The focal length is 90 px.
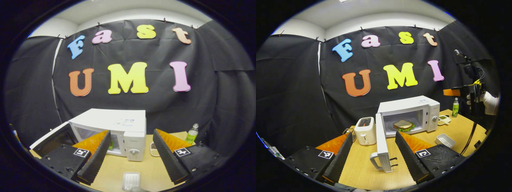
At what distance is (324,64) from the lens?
2.373 feet

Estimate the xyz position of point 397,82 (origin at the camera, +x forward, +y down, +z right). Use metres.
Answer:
(0.848, -0.155, 0.144)

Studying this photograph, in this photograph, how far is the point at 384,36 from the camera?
775mm

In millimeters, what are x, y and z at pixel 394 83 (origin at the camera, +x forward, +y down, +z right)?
(846, -144, 102)

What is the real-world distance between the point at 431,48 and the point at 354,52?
0.946m

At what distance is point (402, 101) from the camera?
62.0 centimetres

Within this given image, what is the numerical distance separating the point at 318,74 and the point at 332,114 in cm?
52.1

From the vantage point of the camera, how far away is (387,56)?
2.681 ft

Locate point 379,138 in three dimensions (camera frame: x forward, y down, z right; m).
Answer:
(0.233, 0.149, -0.012)

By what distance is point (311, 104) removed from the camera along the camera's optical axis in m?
0.578

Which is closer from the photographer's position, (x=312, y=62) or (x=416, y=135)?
(x=416, y=135)

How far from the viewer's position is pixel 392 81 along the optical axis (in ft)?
2.769

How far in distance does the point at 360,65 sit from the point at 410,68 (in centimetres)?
52.5

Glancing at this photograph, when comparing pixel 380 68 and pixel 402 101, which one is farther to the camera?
pixel 380 68

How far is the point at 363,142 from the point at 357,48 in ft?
3.323

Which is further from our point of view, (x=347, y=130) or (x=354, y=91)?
(x=354, y=91)

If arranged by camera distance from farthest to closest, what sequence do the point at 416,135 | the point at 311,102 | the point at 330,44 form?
the point at 330,44, the point at 311,102, the point at 416,135

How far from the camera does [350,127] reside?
0.736 m

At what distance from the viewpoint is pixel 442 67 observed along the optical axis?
816 mm

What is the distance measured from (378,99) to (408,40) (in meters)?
0.878

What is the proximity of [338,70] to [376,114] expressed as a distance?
69.0 centimetres

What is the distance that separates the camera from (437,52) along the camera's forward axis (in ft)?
2.595

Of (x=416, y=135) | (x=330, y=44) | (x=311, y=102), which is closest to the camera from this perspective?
(x=416, y=135)
